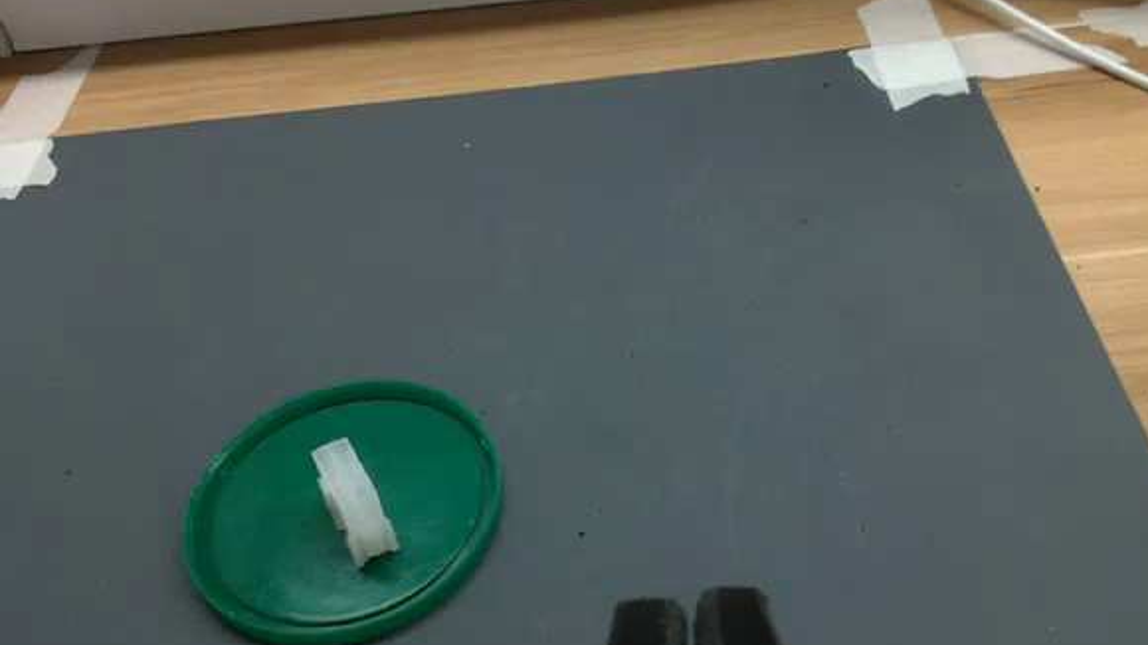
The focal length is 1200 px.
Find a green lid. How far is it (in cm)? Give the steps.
Position in the image: (258, 545)
Endpoints: (190, 577), (497, 455)
Span in the image = √((497 − 190)² + (577 − 455)²) = 330 px
Real span ≈ 8.6 cm
Depth = focal length × real span / span in the image = 1200 × 8.6 / 330 = 31.3 cm
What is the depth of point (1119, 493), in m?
0.312
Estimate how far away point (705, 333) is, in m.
0.369
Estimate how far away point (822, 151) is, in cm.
42.6
